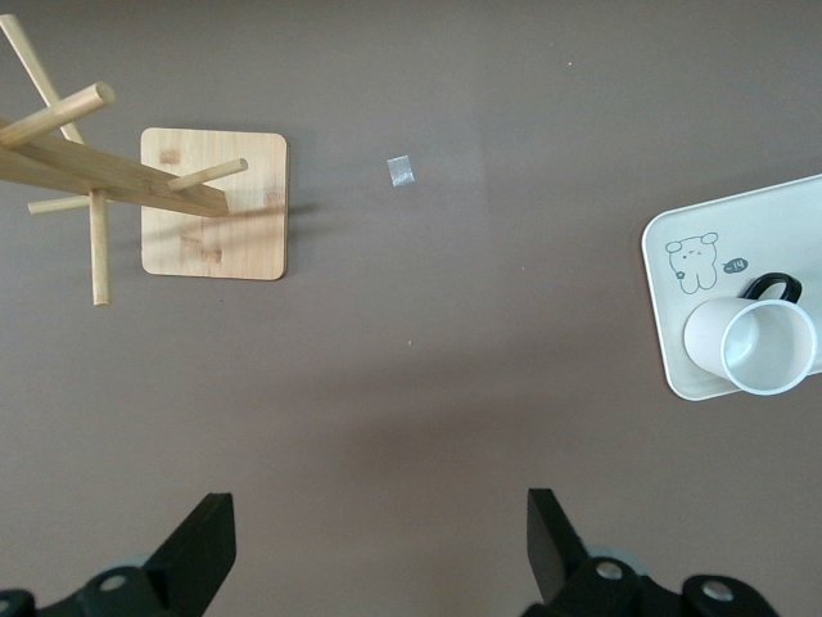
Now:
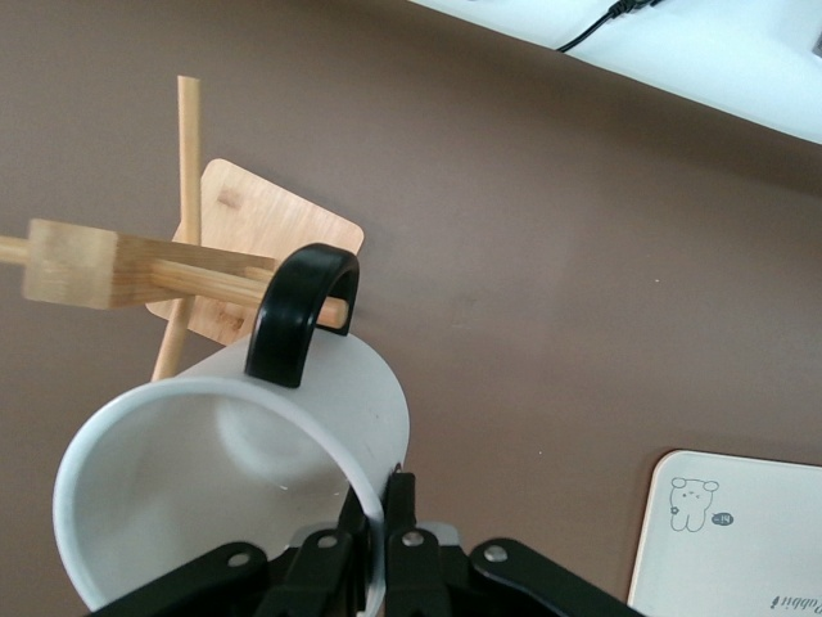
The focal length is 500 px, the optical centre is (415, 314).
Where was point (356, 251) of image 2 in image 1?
[284, 156]
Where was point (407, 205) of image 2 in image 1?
[312, 98]
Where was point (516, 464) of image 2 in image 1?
[504, 286]
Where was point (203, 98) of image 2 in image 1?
[117, 86]
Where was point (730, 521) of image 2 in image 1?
[744, 265]
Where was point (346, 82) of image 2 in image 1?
[219, 19]
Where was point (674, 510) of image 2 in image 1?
[680, 275]
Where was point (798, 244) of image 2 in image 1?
out of view
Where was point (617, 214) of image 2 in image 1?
[504, 19]
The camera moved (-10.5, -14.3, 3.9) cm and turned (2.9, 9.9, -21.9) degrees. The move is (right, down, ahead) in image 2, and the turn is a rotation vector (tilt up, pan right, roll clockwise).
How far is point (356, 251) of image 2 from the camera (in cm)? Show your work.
In image 1: (284, 156)
Lens distortion: small
Corrected for the turn = (284, 156) rotated by (-2.9, -9.9, 21.9) degrees = (260, 121)
Parallax in y = 121 - 251 = -130 px
Pixels from centre = 121 - 314 = -193 px
Depth = (focal length × move down - pixels from centre × move ahead) / parallax = (500 × (-14.3) - (-193) × 3.9) / (-130) = (-7150 - (-752.7)) / (-130) = -6397.3 / (-130) = 49.2 cm
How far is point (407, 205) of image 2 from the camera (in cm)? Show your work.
In image 1: (312, 98)
Lens distortion: small
Corrected for the turn = (312, 98) rotated by (-2.9, -9.9, 21.9) degrees = (310, 80)
Parallax in y = 80 - 205 = -125 px
Pixels from centre = 80 - 314 = -234 px
Depth = (focal length × move down - pixels from centre × move ahead) / parallax = (500 × (-14.3) - (-234) × 3.9) / (-125) = (-7150 - (-912.6)) / (-125) = -6237.4 / (-125) = 49.9 cm
